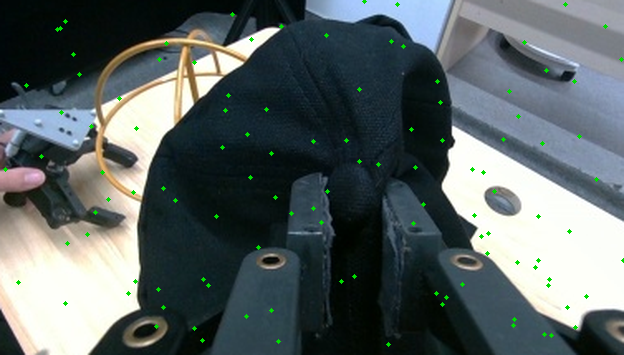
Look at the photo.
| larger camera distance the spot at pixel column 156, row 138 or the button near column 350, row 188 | the spot at pixel column 156, row 138 |
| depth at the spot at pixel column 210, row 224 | 135 millimeters |
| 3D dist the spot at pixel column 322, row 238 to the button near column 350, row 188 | 23 millimeters |
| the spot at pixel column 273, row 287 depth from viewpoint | 63 millimeters |
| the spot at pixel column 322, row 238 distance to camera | 77 millimeters |
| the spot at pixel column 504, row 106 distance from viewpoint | 1573 millimeters |
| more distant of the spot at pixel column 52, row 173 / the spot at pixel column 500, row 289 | the spot at pixel column 52, row 173 |
